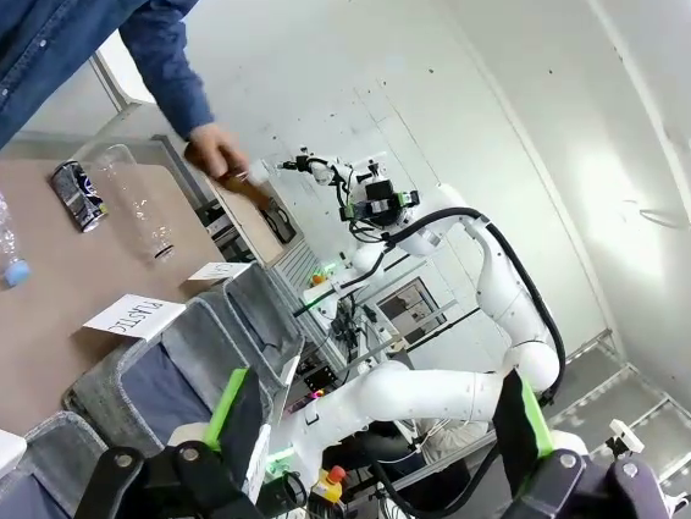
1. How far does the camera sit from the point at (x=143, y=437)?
~39.9 cm
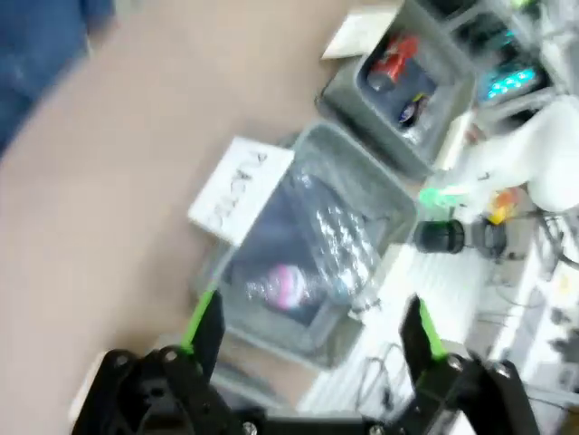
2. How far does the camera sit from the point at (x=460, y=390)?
~8.6 cm
